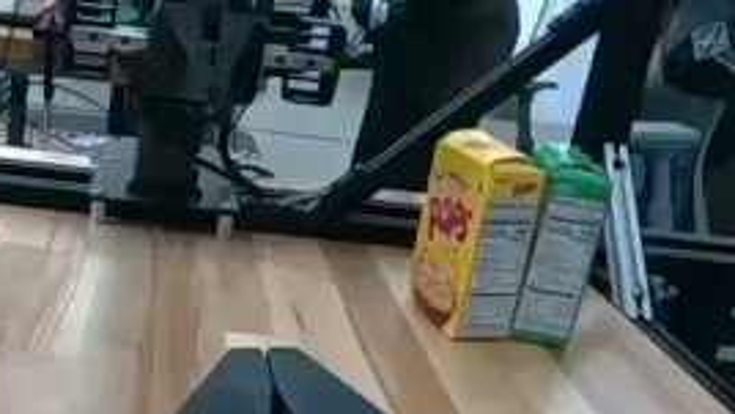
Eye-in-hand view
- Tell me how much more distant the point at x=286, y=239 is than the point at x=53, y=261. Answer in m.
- 0.143m
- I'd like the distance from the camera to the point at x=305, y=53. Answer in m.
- 0.623m
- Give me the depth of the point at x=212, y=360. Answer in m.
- 0.529m
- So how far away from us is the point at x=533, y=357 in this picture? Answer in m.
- 0.630m
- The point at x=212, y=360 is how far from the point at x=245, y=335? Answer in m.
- 0.046m
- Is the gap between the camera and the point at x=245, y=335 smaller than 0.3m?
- Nope
